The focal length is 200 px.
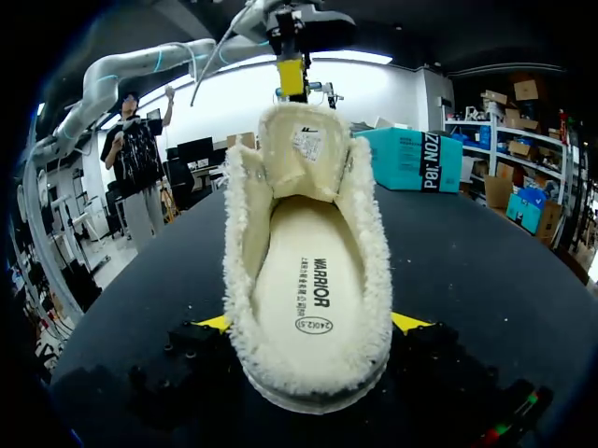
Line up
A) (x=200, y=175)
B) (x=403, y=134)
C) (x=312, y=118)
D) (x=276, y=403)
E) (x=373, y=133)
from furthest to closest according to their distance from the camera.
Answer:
(x=200, y=175)
(x=373, y=133)
(x=403, y=134)
(x=312, y=118)
(x=276, y=403)

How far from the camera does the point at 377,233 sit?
0.274ft

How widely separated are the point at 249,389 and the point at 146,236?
1818 mm

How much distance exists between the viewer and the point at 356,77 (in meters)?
2.51

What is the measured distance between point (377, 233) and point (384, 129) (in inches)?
16.14

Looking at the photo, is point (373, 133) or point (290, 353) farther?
point (373, 133)

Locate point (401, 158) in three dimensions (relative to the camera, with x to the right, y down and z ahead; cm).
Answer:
(19.7, -17.8, 37.4)

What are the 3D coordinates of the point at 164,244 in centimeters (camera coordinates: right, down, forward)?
(-21.6, 0.8, 23.0)

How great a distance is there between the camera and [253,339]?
0.206 feet

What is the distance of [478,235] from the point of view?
0.21 meters

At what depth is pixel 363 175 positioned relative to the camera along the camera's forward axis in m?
0.10

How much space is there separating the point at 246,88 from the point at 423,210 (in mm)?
3431

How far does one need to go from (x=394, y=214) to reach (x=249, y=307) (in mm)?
266

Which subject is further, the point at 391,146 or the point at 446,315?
the point at 391,146

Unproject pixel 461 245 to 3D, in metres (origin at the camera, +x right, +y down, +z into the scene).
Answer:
(0.180, 0.008, 0.187)

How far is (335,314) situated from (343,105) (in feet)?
11.53

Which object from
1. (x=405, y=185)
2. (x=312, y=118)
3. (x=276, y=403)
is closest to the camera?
(x=276, y=403)

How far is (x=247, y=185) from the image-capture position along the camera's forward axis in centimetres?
10.3

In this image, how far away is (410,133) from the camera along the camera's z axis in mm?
344

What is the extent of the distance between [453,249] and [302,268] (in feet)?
0.60

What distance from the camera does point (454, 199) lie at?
1.215ft

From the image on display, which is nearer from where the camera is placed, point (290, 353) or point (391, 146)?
point (290, 353)

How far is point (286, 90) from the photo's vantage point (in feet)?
0.50
